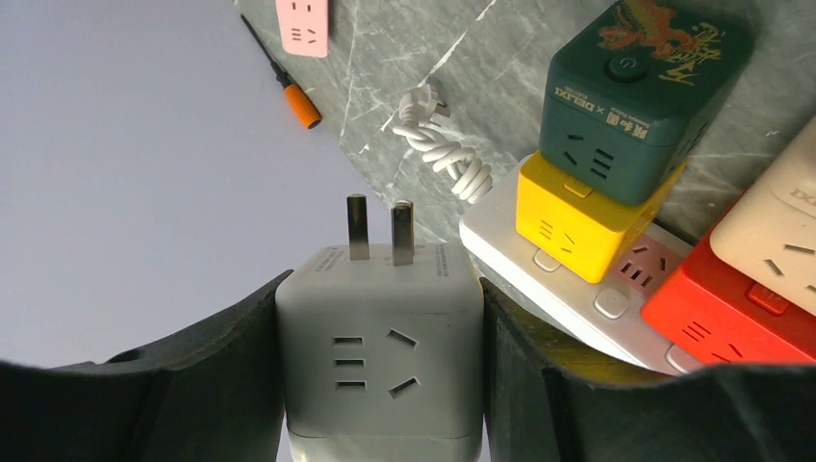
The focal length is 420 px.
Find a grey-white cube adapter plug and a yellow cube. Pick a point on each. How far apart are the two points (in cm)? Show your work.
Grey-white cube adapter plug: pixel (380, 327), depth ~ 10.6 cm
Yellow cube: pixel (577, 225), depth ~ 20.2 cm
Difference across the image ~ 9.4 cm
Depth difference = 20.2 - 10.6 = 9.6 cm
Distance = sqrt(difference across the image**2 + depth difference**2) = sqrt(9.4**2 + 9.6**2) = 13.4 cm
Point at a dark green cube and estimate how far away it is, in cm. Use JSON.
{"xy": [635, 95], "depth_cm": 14.7}
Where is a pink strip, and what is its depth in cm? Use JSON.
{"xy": [303, 21], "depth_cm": 37.7}
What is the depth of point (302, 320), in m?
0.11
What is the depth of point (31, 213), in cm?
48.6
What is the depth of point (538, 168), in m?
0.21
